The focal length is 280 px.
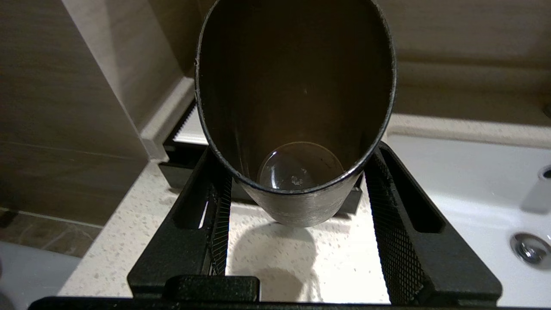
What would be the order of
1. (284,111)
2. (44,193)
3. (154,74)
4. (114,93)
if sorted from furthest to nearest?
(44,193)
(154,74)
(114,93)
(284,111)

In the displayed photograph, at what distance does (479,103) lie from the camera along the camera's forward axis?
0.41 meters

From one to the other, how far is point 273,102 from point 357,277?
0.21 metres

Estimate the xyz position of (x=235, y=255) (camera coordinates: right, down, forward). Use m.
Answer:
(-0.041, 0.097, 0.278)

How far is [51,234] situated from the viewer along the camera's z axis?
60.3 centimetres

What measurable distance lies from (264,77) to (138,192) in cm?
29.5

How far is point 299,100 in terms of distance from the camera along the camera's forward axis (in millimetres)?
121

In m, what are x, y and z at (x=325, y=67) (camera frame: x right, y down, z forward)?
(0.018, -0.033, 0.102)

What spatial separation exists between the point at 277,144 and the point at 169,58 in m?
0.32

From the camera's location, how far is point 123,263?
28.1 centimetres

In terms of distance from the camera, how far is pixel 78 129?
1.160 ft

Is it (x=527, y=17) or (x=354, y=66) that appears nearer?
(x=354, y=66)

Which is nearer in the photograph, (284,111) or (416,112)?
(284,111)

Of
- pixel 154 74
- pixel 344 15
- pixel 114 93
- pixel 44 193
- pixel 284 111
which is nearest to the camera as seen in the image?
pixel 344 15

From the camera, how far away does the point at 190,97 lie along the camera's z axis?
0.43 meters

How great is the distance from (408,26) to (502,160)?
23.3 centimetres

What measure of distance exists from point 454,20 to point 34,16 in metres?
0.48

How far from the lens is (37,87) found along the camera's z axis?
0.31m

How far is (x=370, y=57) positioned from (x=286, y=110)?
5.0 centimetres

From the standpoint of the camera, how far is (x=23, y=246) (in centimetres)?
57.1

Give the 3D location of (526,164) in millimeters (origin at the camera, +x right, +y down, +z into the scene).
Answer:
(349, 9, 389)

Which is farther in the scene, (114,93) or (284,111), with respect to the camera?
(114,93)

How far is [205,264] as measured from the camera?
0.206 ft
